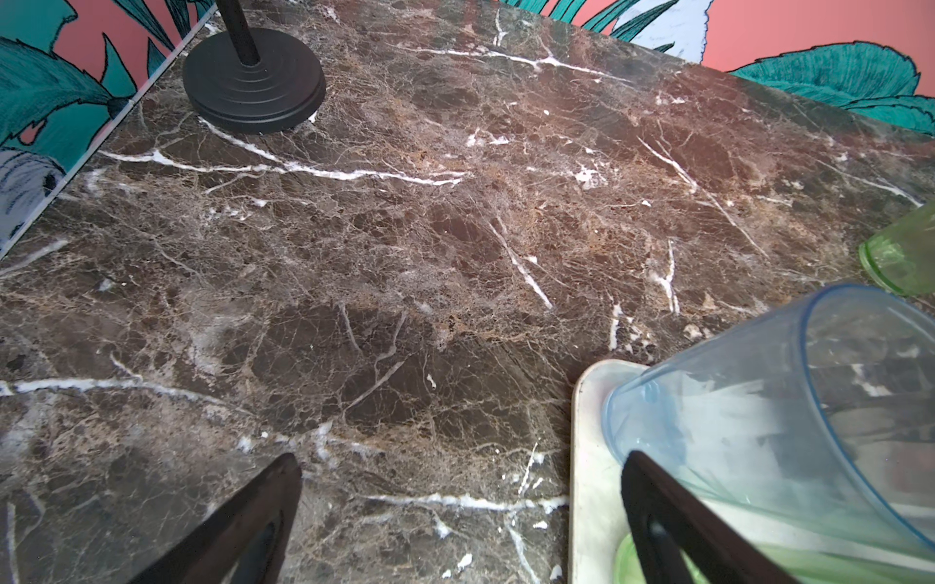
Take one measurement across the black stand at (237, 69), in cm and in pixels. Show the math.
Physical size ≈ 11.3 cm
Edges: (198, 44), (309, 116)
Size in pixels = √((309 − 198)² + (116 − 44)²) = 132 px
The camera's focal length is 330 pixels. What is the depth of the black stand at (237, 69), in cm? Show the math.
Depth = focal length × physical size / size in pixels = 330 × 11.3 / 132 = 28.3 cm
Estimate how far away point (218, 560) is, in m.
0.065
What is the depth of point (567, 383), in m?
0.240
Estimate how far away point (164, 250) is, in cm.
23.1
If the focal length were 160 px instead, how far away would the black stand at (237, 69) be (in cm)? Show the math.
Depth = focal length × physical size / size in pixels = 160 × 11.3 / 132 = 13.7 cm
